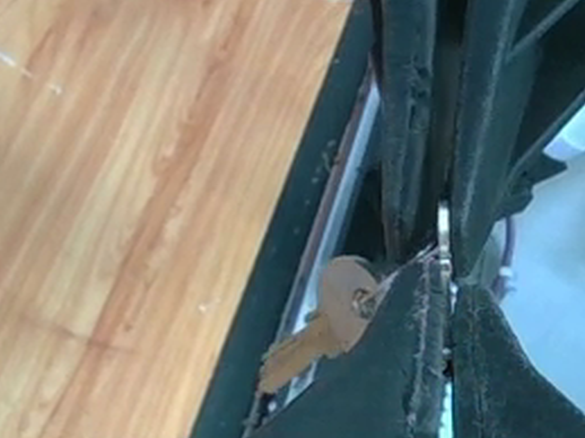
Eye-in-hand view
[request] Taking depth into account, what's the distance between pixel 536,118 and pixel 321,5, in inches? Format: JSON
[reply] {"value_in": 22.2}
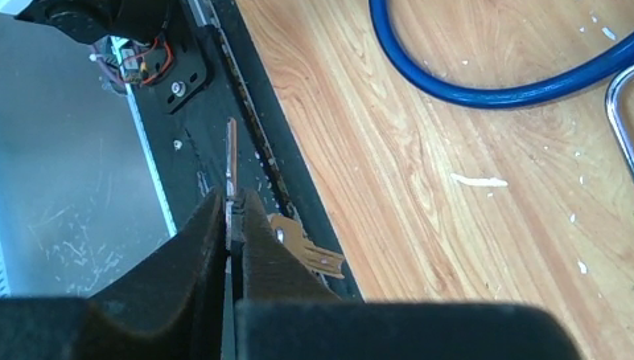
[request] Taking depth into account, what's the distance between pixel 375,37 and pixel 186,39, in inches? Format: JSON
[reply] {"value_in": 7.7}
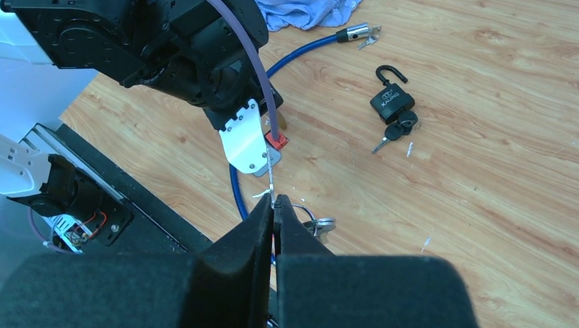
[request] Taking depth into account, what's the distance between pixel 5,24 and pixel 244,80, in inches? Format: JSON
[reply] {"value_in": 7.8}
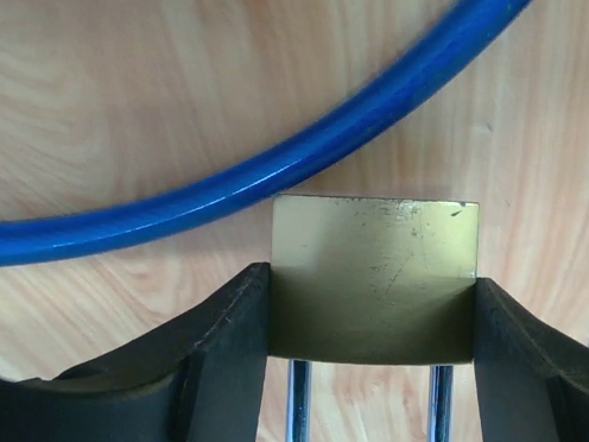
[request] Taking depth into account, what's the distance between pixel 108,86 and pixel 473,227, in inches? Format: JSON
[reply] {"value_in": 3.9}
